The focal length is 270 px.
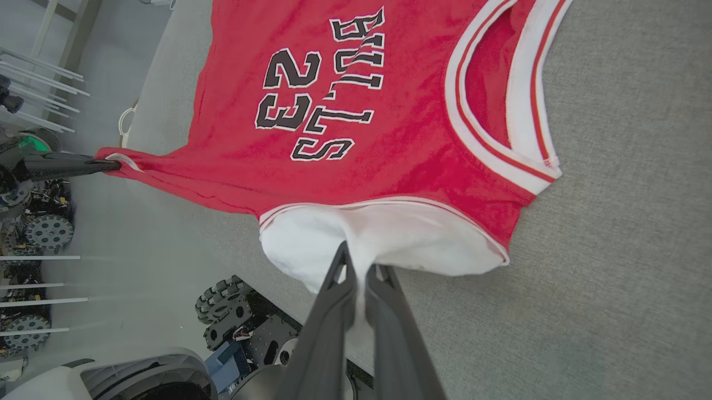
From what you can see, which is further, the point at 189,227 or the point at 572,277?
the point at 189,227

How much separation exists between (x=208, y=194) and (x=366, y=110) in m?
0.203

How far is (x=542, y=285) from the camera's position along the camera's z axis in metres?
0.179

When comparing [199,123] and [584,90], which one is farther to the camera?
[199,123]

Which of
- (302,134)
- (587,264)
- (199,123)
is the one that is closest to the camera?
(587,264)

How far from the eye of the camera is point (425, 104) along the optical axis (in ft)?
0.728

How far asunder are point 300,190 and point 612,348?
0.843ft

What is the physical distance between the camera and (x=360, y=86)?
25.3 cm

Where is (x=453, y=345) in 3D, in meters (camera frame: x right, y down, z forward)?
(0.072, 0.091, 0.200)

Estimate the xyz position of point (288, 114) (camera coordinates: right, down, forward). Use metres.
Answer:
(-0.071, -0.113, 0.286)

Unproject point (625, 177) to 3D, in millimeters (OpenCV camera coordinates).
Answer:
(170, -28, 166)

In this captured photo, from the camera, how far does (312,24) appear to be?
0.285 m

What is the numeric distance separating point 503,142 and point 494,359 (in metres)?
0.152

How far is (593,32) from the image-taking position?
0.615ft

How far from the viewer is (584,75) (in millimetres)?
184

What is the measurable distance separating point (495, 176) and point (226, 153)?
0.928ft

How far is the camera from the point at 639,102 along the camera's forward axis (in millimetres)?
168

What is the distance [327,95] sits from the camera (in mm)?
268

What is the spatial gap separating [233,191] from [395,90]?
0.197 metres

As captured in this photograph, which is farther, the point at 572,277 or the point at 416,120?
the point at 416,120

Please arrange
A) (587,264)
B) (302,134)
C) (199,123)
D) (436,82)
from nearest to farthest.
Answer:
(587,264) < (436,82) < (302,134) < (199,123)

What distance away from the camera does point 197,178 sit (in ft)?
1.075

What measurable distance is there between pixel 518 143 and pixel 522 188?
0.033 metres
